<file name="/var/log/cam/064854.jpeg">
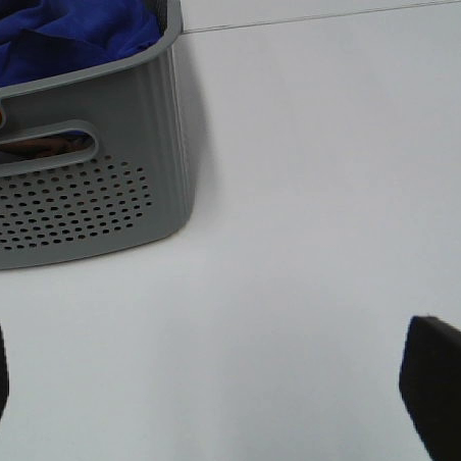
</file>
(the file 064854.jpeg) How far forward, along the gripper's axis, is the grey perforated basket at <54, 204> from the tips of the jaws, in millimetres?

Around 268 mm to go.

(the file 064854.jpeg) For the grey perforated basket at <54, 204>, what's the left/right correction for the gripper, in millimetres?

Roughly 111 mm left for the grey perforated basket at <54, 204>.

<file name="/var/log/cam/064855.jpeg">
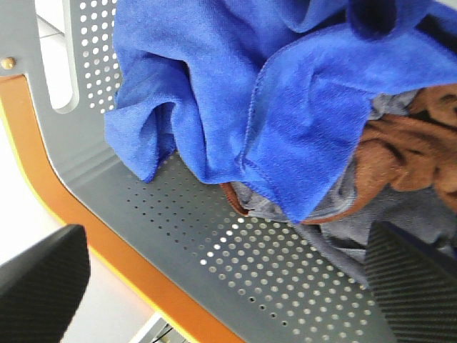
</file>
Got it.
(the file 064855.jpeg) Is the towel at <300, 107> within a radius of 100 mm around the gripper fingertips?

no

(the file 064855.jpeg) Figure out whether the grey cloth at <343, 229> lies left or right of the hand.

That's right.

